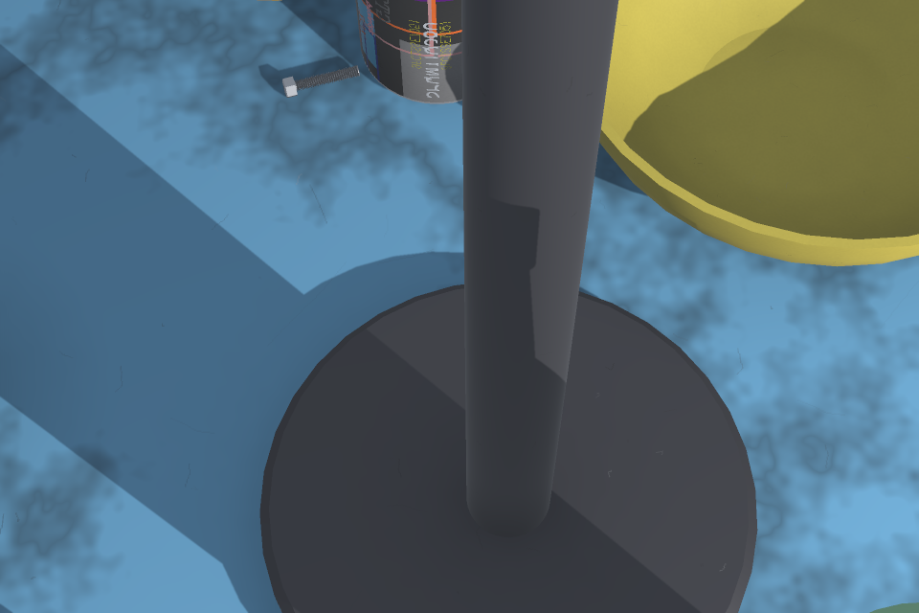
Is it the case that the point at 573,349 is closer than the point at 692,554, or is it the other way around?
the point at 692,554

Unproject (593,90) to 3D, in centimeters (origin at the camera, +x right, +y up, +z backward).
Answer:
(2.1, 3.4, -24.1)

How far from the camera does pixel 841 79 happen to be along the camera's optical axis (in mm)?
511

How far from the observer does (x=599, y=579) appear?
0.425 metres

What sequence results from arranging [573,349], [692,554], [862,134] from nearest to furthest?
1. [692,554]
2. [573,349]
3. [862,134]

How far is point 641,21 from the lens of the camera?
508 mm

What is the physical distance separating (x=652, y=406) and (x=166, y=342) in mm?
151

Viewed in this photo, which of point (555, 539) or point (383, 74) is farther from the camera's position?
point (383, 74)

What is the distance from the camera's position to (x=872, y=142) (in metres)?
0.500

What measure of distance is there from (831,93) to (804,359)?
97 millimetres

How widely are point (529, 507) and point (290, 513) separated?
0.071 metres

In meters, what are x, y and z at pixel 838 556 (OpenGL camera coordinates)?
(0.110, -0.073, -0.442)

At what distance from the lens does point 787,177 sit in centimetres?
49.4

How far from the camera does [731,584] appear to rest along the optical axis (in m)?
0.424

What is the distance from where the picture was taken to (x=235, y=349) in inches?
18.62

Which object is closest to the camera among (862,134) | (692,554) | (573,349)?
(692,554)

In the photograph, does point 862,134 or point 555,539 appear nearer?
point 555,539

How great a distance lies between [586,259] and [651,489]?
0.085 m

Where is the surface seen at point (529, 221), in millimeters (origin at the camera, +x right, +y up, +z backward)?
(12, 15, -270)

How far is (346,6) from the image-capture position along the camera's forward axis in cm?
53.2

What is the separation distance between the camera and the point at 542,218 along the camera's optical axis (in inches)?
10.61

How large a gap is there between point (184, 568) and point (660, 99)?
0.706ft

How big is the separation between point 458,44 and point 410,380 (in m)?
0.109
